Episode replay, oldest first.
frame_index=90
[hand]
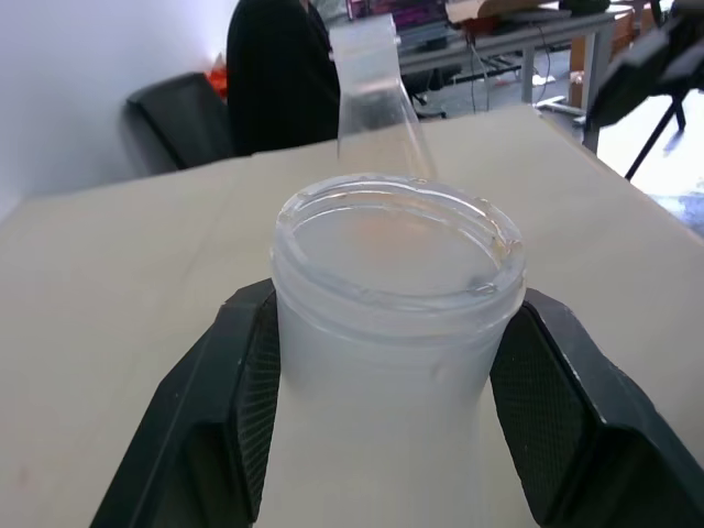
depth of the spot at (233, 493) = 2.5 in.
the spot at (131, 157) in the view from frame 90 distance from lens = 34.1 in.
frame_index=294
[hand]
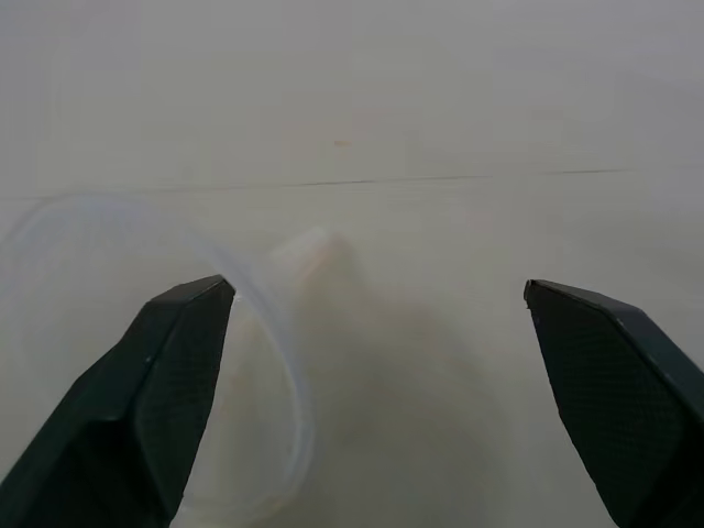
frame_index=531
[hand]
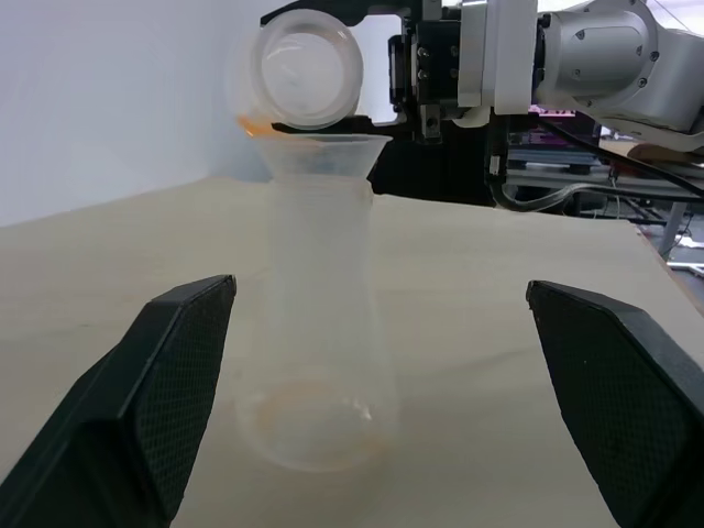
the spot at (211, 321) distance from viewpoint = 3.4 in.
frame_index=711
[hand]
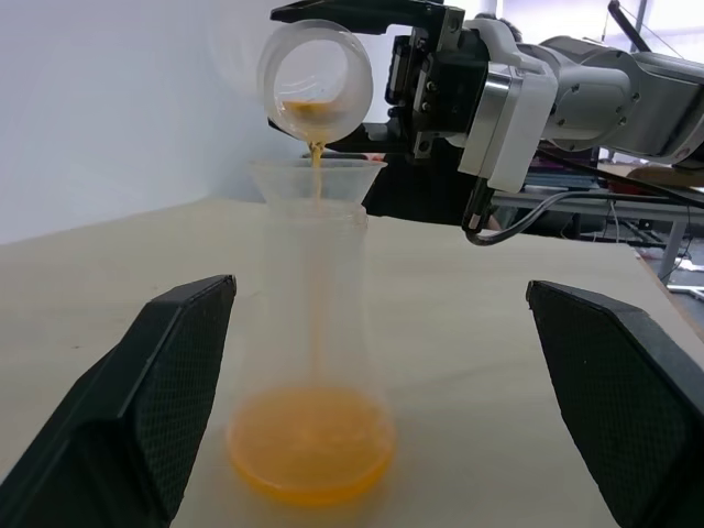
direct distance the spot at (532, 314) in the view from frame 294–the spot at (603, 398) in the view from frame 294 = 1.1 in.
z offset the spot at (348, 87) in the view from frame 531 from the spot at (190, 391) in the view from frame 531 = 4.4 in.
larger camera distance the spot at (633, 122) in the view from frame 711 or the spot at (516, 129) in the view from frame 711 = The spot at (633, 122) in the view from frame 711.
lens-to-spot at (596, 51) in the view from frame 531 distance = 8.0 in.
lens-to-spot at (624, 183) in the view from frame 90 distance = 14.8 in.
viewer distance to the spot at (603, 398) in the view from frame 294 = 2.8 in.
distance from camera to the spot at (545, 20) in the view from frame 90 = 37.9 in.
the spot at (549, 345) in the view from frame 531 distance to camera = 3.7 in.
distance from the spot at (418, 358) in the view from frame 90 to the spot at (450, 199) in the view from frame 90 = 1.7 in.
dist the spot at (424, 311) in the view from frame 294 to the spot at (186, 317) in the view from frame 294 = 2.9 in.
